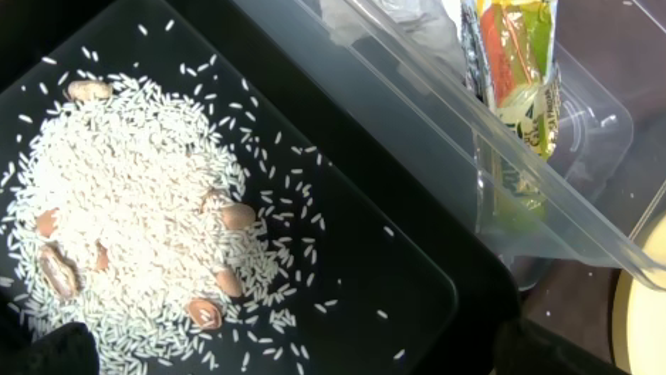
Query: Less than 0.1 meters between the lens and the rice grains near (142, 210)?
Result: No.
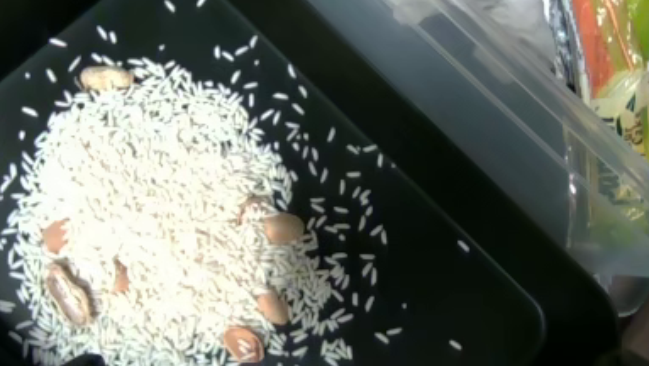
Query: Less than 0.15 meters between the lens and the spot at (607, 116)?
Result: No.
